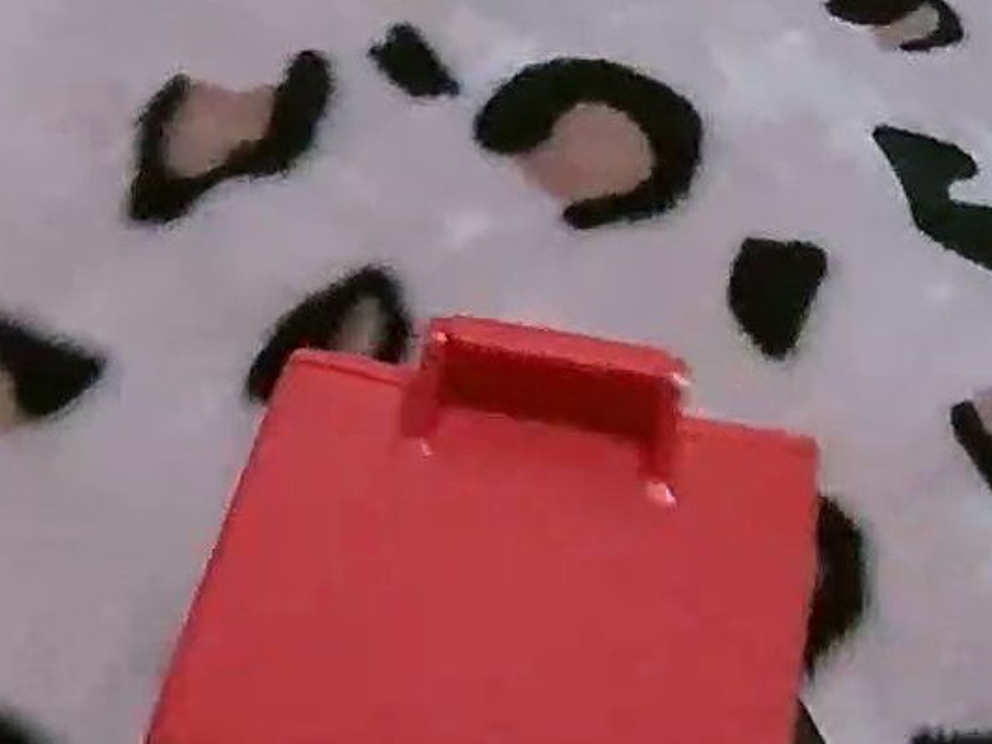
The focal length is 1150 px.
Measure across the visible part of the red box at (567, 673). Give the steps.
Physical size ≈ 4.9 cm
Edges: (193, 605), (794, 715)
Apparent size = √((794 − 193)² + (715 − 605)²) = 611 px
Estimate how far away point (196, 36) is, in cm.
17.6
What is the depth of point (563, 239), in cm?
16.3
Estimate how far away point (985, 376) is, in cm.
15.9
